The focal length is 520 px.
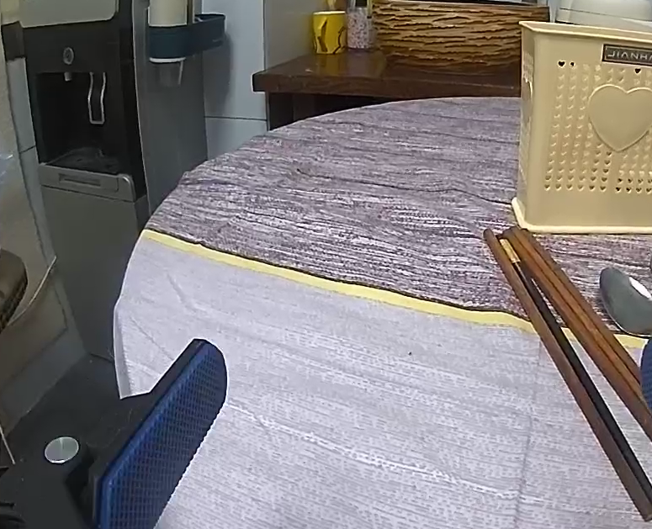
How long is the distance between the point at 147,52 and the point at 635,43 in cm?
86.7

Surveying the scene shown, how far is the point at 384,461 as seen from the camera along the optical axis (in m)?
0.210

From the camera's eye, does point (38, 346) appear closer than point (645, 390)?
No

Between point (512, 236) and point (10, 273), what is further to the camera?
point (10, 273)

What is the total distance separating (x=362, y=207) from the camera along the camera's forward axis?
1.385 feet

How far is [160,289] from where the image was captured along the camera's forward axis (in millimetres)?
334

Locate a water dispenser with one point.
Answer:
(113, 83)

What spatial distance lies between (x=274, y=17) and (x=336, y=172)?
719mm

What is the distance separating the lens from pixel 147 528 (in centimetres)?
7.9

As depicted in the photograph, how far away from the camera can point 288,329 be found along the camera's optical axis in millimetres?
292

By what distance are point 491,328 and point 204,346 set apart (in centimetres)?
20.8

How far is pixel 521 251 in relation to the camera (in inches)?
13.24

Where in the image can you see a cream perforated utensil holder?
[608,138]

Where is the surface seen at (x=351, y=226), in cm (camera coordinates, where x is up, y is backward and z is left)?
(2.8, -38.1, -1.9)

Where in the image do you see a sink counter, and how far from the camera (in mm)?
[398, 58], 969 mm

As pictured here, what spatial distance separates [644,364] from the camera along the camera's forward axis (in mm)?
98

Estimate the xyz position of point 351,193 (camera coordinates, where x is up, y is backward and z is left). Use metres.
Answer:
(0.061, -0.437, -0.021)

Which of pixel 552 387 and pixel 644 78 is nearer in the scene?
pixel 552 387

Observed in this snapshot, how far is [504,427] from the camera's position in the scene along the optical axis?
0.216 meters

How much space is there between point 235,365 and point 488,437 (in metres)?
0.133
